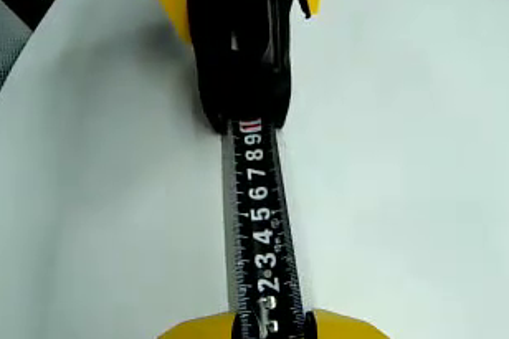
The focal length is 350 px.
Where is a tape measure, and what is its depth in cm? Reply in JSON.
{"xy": [268, 306], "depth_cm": 11.7}
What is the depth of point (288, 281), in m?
0.123
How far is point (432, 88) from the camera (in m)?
0.199
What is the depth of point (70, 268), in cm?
13.8
